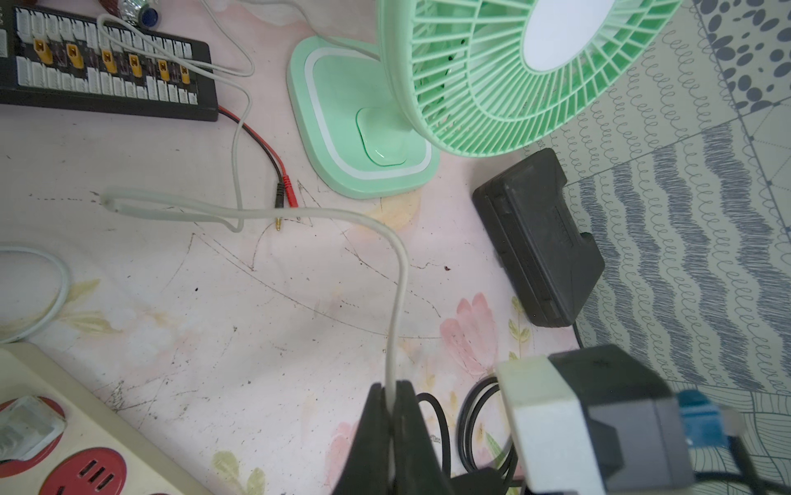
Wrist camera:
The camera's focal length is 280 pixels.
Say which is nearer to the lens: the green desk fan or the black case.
The green desk fan is closer.

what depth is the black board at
Its depth is about 0.219 m.

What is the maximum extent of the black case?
That's around 0.232 m.

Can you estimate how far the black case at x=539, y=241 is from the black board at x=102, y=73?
Around 0.502 m, point to point.

